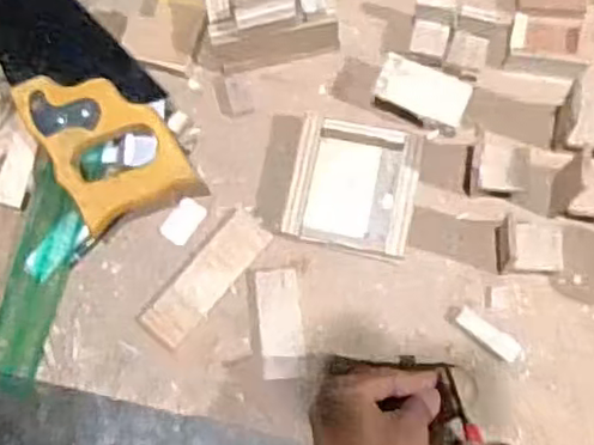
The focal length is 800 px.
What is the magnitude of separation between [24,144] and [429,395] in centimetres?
36.9

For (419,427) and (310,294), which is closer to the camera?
(419,427)

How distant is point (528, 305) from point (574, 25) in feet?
0.746

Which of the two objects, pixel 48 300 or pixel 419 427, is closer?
pixel 419 427

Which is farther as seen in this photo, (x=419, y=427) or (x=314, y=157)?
(x=314, y=157)

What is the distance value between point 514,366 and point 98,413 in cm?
95.9

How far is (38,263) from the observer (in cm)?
62.9

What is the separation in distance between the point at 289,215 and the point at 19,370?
0.797 ft

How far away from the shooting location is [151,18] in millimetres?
664

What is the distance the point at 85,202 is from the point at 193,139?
0.358ft

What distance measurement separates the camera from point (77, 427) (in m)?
1.382

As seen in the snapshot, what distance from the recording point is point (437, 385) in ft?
1.909

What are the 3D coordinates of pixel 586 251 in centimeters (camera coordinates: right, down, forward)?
(22.0, 2.2, 61.5)

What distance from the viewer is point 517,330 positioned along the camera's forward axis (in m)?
0.606

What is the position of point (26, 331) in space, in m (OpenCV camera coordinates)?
(-0.214, 0.086, 0.621)

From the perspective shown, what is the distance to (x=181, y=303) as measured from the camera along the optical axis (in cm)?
61.9

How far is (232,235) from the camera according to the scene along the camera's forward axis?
2.072 ft

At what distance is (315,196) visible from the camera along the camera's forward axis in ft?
2.078

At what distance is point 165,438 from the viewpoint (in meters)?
1.368

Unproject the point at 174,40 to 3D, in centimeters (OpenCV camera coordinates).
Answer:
(-10.2, -15.1, 65.2)

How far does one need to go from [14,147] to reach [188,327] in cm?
20.4
